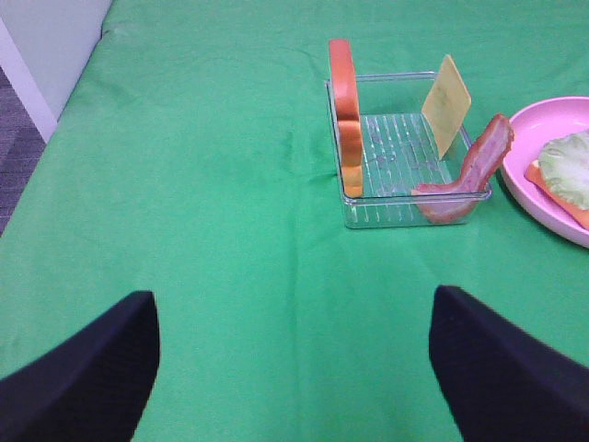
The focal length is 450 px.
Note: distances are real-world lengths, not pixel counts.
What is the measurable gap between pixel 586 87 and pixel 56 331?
2.148 feet

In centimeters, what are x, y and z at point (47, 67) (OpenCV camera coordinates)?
(-29.1, -15.8, 54.4)

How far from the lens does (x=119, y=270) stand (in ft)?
1.38

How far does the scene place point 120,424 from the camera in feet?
0.32

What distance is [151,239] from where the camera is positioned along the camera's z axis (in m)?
0.44

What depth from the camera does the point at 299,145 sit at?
525 mm

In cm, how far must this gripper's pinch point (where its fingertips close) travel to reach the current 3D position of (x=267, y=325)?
27.2

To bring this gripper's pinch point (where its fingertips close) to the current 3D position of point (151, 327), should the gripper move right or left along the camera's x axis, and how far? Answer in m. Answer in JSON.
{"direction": "left", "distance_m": 0.035}

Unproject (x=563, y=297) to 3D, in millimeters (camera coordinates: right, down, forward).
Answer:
(232, 83, 393)

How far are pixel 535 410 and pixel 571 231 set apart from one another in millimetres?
395

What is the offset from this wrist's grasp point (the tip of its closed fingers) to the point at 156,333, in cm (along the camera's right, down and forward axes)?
(-3.5, 0.3, -0.2)

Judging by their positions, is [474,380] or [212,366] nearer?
[474,380]

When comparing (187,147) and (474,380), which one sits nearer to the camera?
(474,380)

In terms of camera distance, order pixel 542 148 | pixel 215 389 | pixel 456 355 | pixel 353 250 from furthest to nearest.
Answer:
pixel 542 148
pixel 353 250
pixel 215 389
pixel 456 355

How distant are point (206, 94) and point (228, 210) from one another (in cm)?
20.0

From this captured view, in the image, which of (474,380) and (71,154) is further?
(71,154)

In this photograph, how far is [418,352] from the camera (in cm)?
36.5

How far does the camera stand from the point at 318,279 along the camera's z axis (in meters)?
0.41

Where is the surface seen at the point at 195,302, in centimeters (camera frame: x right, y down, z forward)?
(-8.5, 8.9, 39.7)

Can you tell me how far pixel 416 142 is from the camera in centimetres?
52.3

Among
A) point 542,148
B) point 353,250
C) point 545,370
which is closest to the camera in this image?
point 545,370

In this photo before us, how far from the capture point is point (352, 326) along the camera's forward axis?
38.0cm

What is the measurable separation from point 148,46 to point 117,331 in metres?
0.65

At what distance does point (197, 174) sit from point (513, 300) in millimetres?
333

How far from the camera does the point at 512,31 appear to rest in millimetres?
671

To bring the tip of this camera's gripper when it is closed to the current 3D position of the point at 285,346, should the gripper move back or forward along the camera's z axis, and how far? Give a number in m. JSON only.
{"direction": "forward", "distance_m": 0.249}

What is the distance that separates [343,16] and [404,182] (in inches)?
14.04
